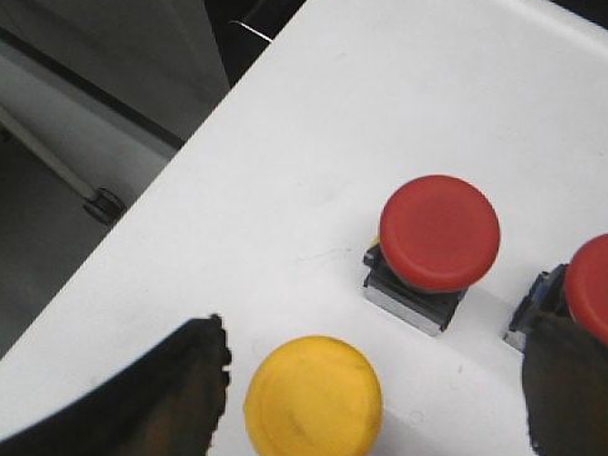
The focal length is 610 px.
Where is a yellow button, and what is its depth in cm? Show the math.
Location: (314, 408)
Endpoints: (244, 408), (383, 408)
Apparent span = 383 − 244 = 139 px
Actual span ≈ 3.8 cm
Distance = focal length × actual span ÷ apparent span = 610 × 3.8 ÷ 139 = 16.7 cm
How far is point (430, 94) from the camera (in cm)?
29.5
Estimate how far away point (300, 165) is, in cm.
27.7
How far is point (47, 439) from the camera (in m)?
0.07
